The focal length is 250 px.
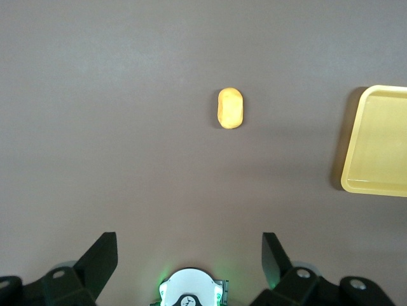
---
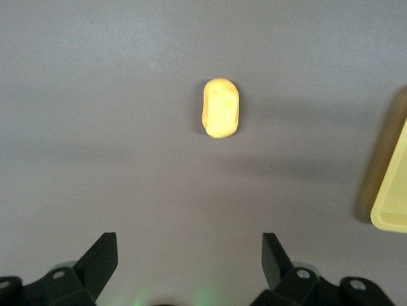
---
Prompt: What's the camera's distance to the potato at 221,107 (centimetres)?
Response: 36.2 centimeters

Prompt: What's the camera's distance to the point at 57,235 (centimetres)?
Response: 51.3 centimeters

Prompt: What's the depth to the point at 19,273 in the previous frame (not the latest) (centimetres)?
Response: 74.5 centimeters

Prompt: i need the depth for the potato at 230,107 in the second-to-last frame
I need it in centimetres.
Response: 55.0 centimeters

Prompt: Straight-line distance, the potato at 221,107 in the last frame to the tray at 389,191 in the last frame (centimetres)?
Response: 34.1 centimeters

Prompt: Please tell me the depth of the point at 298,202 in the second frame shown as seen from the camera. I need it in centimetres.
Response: 45.4 centimeters

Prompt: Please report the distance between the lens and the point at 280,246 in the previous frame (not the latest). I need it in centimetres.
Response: 12.7 centimeters

